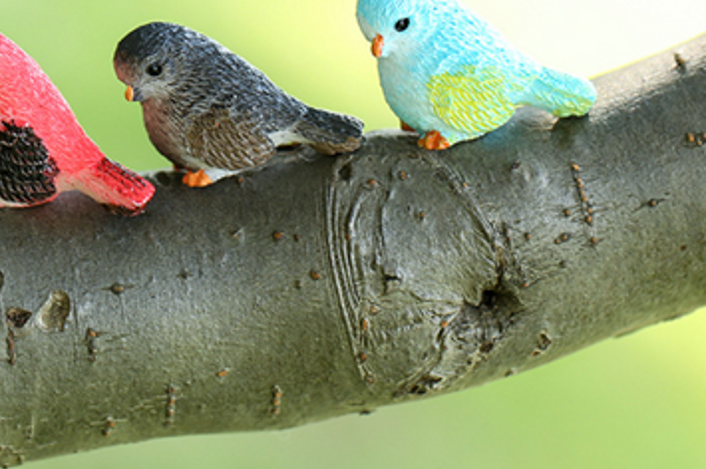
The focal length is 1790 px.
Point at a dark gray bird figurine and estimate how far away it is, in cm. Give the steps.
Location: (217, 106)
Endpoints: (114, 62), (353, 150)
Size in pixels = sqrt((353 - 114)^2 + (150 - 62)^2) = 255 px
Physical size ≈ 3.6 cm
Depth = focal length * physical size / size in pixels = 1790 * 3.6 / 255 = 25.3 cm
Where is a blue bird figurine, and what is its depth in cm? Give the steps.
Location: (454, 66)
Endpoints: (356, 14), (583, 114)
Size in pixels = sqrt((583 - 356)^2 + (114 - 14)^2) = 248 px
Physical size ≈ 3.5 cm
Depth = focal length * physical size / size in pixels = 1790 * 3.5 / 248 = 25.3 cm
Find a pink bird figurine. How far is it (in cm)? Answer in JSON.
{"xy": [16, 128], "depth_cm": 25.1}
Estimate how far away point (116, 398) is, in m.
0.240
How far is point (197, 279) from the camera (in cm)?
24.0
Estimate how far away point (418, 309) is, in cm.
24.3
